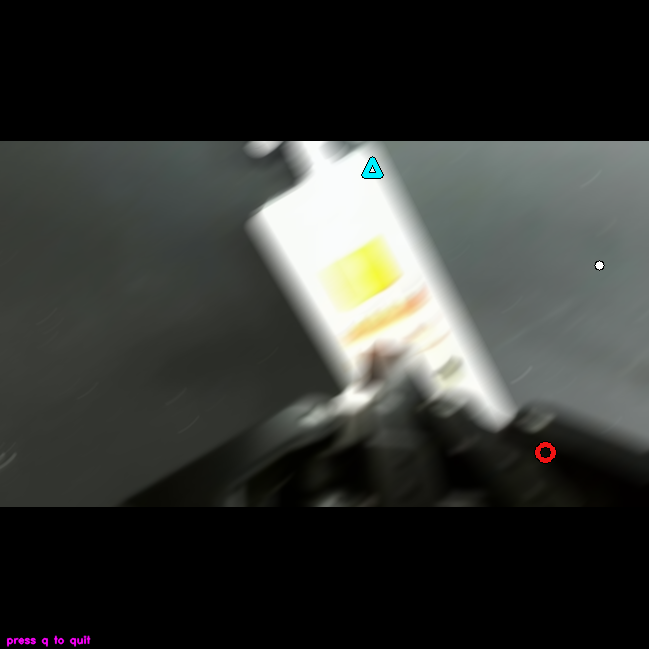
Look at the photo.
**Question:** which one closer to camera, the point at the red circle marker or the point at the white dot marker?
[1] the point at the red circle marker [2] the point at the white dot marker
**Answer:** [1]

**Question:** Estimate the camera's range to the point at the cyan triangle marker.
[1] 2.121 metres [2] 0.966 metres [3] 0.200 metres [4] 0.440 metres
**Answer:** [3]

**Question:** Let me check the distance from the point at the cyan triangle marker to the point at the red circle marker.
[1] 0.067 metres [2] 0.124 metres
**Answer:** [2]

